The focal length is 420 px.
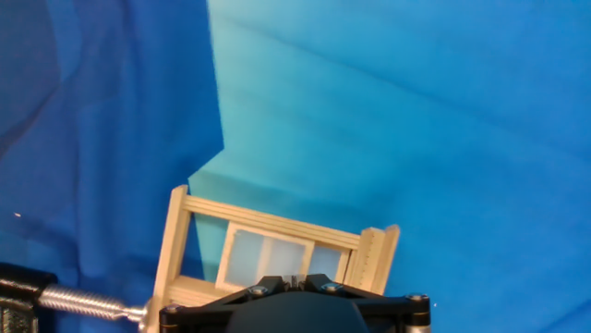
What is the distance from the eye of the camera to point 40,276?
0.880 ft

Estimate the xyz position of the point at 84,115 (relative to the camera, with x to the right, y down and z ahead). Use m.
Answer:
(-0.140, -0.037, 0.274)

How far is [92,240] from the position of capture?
28.4 centimetres

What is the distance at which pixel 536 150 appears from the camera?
0.266m

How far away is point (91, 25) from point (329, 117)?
0.530ft

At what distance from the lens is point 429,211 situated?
276mm

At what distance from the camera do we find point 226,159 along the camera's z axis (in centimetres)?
27.6

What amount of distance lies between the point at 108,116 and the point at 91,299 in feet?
0.386

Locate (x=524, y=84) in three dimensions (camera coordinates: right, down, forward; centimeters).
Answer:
(13.9, -5.4, 25.9)

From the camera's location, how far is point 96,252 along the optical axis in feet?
0.933

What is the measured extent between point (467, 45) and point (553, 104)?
6.5cm

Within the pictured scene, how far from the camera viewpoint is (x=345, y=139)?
0.271m

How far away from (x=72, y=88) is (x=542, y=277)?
1.098 feet

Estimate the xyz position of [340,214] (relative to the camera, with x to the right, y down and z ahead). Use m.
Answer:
(0.028, 0.028, 0.279)

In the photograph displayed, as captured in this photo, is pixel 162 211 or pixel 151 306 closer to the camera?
pixel 151 306

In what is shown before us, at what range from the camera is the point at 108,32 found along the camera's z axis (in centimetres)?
26.6

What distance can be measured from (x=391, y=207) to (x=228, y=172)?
0.111 meters

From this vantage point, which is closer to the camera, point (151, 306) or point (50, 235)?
point (151, 306)

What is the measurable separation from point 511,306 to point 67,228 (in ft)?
1.004

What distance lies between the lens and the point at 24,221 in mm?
286
